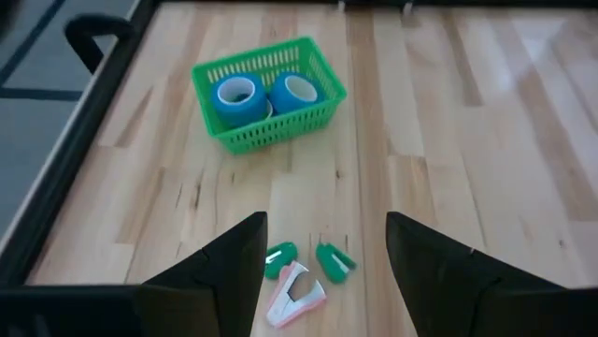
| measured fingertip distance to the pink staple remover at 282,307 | 7.4 in |
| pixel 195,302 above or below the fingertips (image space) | below |
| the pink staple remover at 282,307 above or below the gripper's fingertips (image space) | below |
